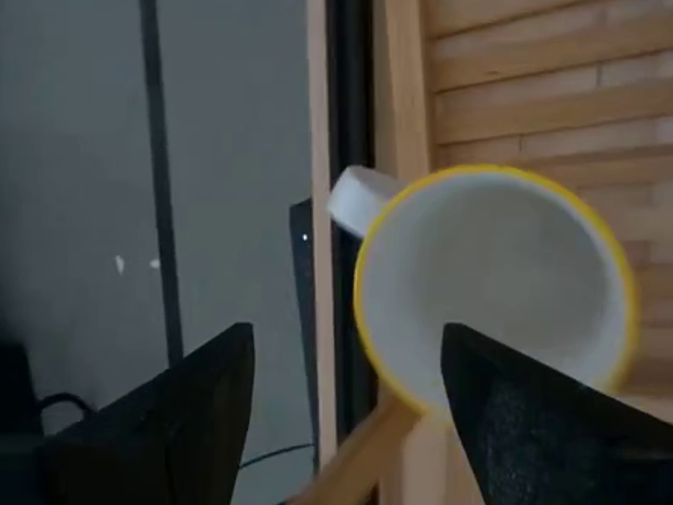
Question: Please compare pixel column 21, row 430 and pixel column 145, row 162 and say which is nearer to the camera.
Answer: Pixel column 145, row 162 is nearer.

Question: Tell me the distance from the camera to pixel column 623, row 68.
Answer: Roughly 0.22 m from the viewpoint.

Question: If I'm looking through this camera, how far away is pixel column 114, row 79?
Answer: Maybe 1.42 m.

